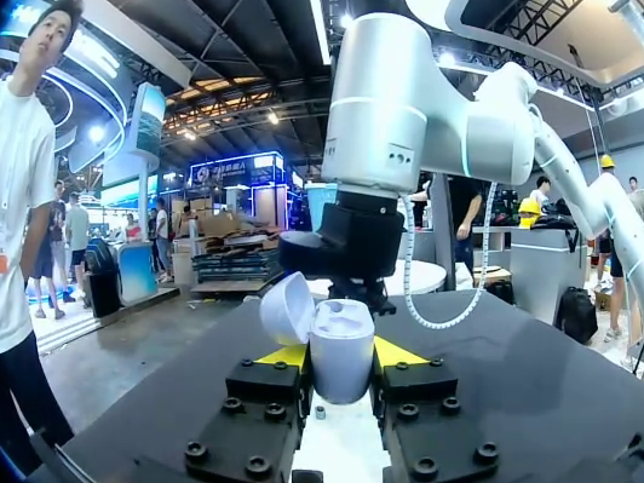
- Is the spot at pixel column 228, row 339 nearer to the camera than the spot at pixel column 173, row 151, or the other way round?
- The spot at pixel column 228, row 339
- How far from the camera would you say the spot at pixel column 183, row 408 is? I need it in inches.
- Around 8.5 in
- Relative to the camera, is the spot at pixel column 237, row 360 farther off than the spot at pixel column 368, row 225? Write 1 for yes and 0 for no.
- 1
